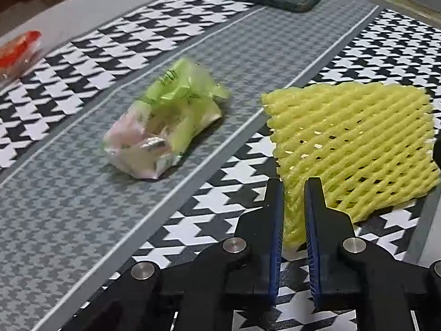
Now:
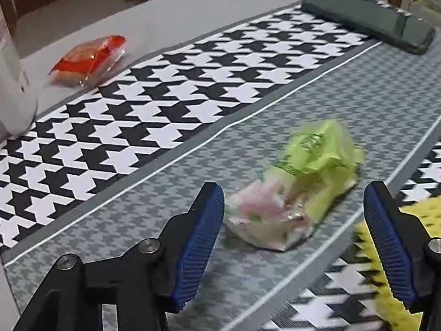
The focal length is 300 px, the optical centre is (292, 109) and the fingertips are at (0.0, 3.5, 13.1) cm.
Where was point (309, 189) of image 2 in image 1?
[171, 121]
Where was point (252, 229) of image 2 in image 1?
[124, 159]
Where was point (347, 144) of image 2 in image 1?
[201, 78]
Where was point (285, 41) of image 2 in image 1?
[176, 17]
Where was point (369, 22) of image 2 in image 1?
out of view
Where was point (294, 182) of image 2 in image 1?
[151, 111]
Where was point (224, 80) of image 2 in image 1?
[120, 54]
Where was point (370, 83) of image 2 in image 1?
[249, 40]
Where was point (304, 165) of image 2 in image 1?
[159, 96]
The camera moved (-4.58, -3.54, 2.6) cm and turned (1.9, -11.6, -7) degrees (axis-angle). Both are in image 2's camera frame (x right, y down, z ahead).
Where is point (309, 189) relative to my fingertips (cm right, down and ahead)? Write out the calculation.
Same point in image 1: (171, 121)
Lens distortion: too large to triangulate
Estimated depth: about 14.8 cm
Right of the camera = (x - centre x) * depth / focal length = (309 - 292) * 14.8 / 300 = 0.8 cm
Down from the camera = (y - centre y) * depth / focal length = (189 - 109) * 14.8 / 300 = 3.9 cm
Offset = (right, down, depth) - fingertips = (0.8, 3.9, 14.8) - (0.0, 3.5, 13.1) = (0.8, 0.4, 1.7) cm
Between the fingers? no
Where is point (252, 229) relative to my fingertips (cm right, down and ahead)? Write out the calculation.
Same point in image 1: (124, 159)
Lens distortion: large, but it has little effect on this depth
With the camera's turn undone = (124, 159) rotated by (-1.9, 11.6, 7) degrees = (191, 149)
Disparity in y = 149 - 229 = -80 px
Pixels from centre = 149 - 109 = 40 px
Depth = (focal length * move down - pixels from centre * move ahead) / disparity = (300 * (-3.54) - 40 * 2.6) / (-80) = (-1062 - 104) / (-80) = -1166 / (-80) = 14.6 cm
Right of the camera: about -2.1 cm
Down from the camera: about 6.2 cm
Offset = (right, down, depth) - fingertips = (-2.1, 6.2, 14.6) - (0.0, 3.5, 13.1) = (-2.1, 2.7, 1.5) cm
Between the fingers? no
